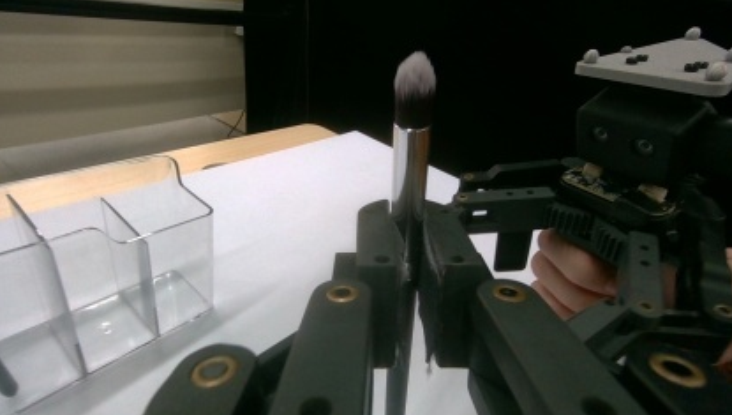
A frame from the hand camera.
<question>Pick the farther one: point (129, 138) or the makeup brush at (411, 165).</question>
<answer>Point (129, 138)</answer>
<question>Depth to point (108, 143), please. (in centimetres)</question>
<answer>About 160.0 centimetres</answer>
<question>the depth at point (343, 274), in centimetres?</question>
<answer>About 8.4 centimetres</answer>
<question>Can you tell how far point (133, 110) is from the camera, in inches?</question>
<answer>About 56.5 inches</answer>
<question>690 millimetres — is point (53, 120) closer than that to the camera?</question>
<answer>No</answer>
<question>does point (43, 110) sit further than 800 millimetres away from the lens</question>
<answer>Yes</answer>
